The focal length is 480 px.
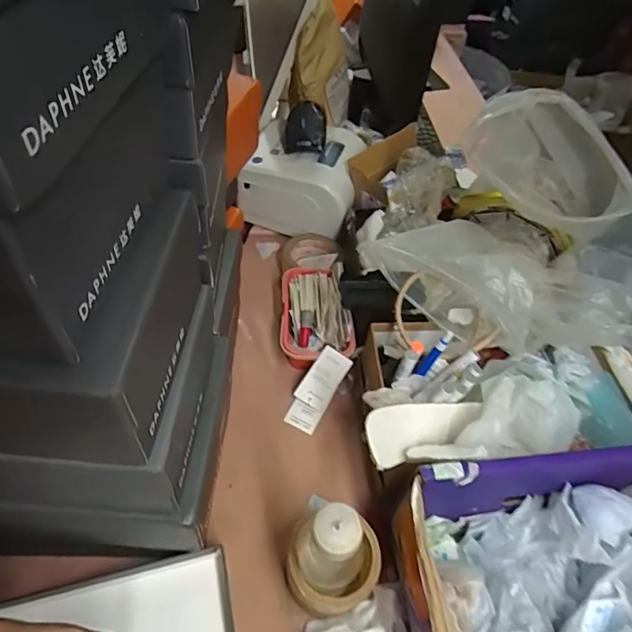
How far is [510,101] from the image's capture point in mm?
513

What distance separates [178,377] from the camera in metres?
0.338

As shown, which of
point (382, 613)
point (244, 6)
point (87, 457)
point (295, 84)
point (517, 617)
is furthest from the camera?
point (244, 6)

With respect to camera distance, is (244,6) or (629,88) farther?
(629,88)

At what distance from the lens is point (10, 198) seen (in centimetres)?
14.7

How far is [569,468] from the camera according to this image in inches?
18.82

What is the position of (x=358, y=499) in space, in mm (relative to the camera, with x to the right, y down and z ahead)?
(50, 216, 563)

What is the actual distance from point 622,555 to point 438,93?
45.39 inches

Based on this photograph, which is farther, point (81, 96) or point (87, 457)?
point (87, 457)

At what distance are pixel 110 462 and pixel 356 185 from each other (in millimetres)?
611

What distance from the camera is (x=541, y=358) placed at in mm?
644

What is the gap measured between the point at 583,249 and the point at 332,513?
0.484 meters

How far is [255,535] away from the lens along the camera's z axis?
0.538 meters

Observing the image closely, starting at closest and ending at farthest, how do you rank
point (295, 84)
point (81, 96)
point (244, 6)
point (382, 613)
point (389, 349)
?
point (81, 96), point (382, 613), point (389, 349), point (295, 84), point (244, 6)

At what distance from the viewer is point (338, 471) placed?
1.932ft

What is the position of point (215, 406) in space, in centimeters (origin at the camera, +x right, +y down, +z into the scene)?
(-9.2, 8.3, 44.1)

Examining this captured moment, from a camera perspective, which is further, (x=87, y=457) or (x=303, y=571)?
(x=303, y=571)

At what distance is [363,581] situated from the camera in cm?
44.6

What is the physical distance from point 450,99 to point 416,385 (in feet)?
3.330

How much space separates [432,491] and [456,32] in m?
1.579

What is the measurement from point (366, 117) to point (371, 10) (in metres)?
0.214

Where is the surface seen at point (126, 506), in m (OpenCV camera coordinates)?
(-0.144, 0.145, 0.362)

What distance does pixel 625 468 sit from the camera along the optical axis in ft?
1.628
